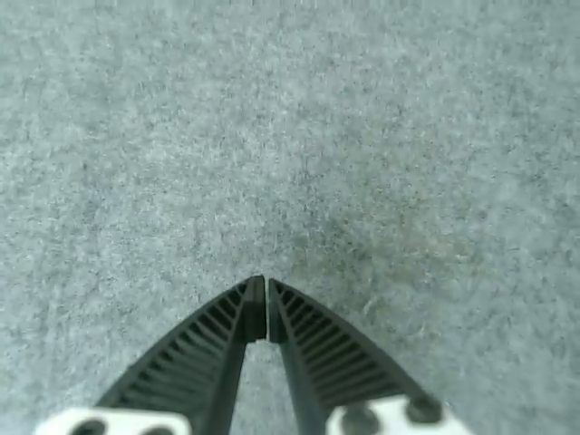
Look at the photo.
Comparing point [346, 389] with point [465, 309], the object at greater depth is point [465, 309].
The distance from the camera to point [120, 198] comes out to 0.249 m.
The distance of point [346, 389] from point [429, 178] is about 0.220 m.
A string stretched from point [120, 198] to point [465, 309] would measure 0.223 m.
Of point [429, 178] and point [235, 314], the one with the larger depth is point [429, 178].
In camera coordinates, point [329, 179] has a depth of 0.269 m.
The distance from the camera to point [149, 193] comes out to 0.252 m.
In the real scene, point [329, 179] and point [149, 193] are separated by 0.114 m, point to point.
